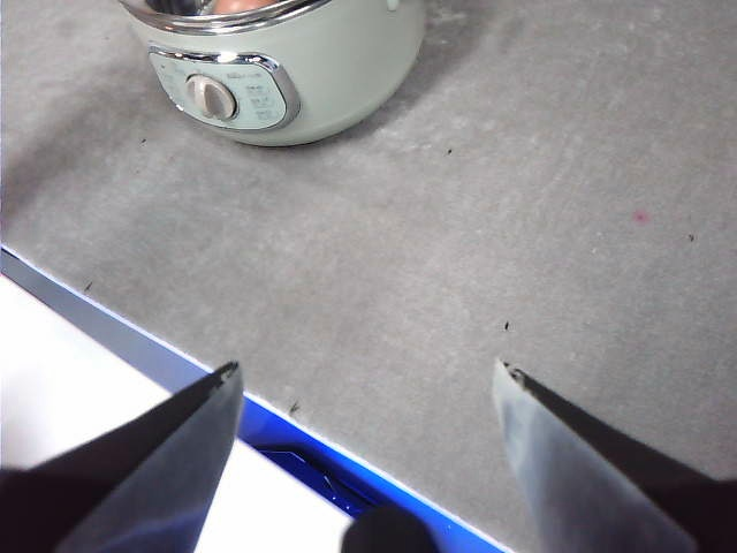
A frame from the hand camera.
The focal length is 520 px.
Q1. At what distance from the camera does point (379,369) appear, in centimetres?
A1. About 36.7 centimetres.

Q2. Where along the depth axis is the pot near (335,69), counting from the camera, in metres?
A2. About 0.390 metres.

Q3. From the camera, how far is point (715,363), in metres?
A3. About 0.332 metres.

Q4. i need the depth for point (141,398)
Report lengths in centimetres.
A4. About 38.5 centimetres.

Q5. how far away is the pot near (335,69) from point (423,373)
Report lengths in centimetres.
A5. About 23.3 centimetres.

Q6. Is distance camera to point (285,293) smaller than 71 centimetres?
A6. Yes.

